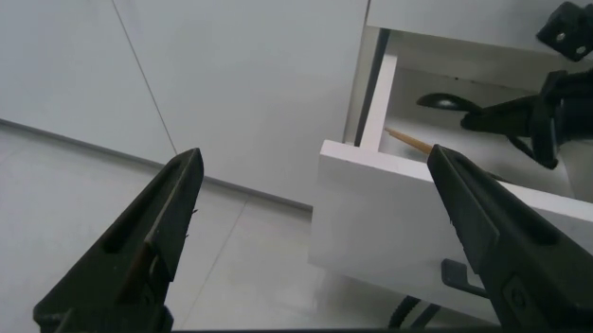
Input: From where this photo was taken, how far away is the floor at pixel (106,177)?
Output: 86.1 centimeters
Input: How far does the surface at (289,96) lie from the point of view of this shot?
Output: 49.3 centimeters
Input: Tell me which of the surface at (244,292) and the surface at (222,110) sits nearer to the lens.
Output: the surface at (222,110)
